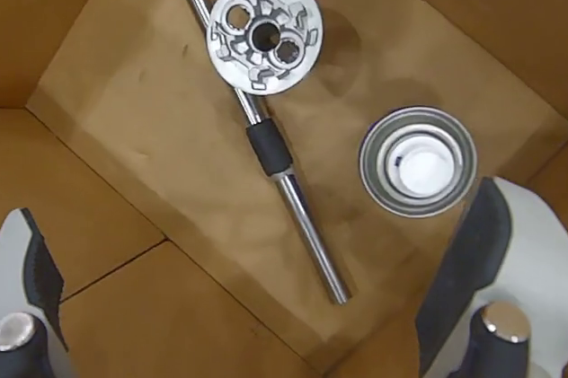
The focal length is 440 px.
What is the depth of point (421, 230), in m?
0.26
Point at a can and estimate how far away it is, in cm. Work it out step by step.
Pixel: (419, 155)
Edges: (359, 162), (475, 162)
Span in the image = 475 - 359 = 116 px
True span: about 4.3 cm
Distance from the camera = focal length * true span / span in the image = 440 * 4.3 / 116 = 16.3 cm
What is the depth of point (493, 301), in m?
0.08
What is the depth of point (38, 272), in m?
0.10
